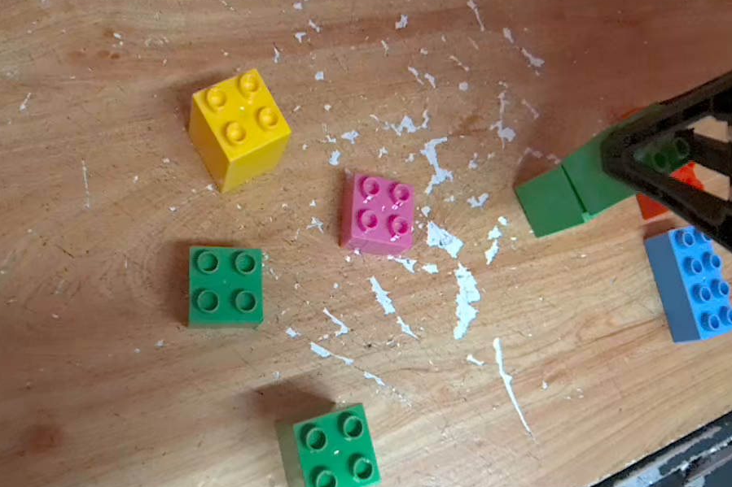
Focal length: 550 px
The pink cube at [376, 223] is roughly 3 centimetres across.
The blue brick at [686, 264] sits 32 centimetres from the camera.
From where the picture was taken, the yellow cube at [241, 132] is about 23 centimetres away.
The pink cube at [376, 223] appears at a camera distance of 26 centimetres.
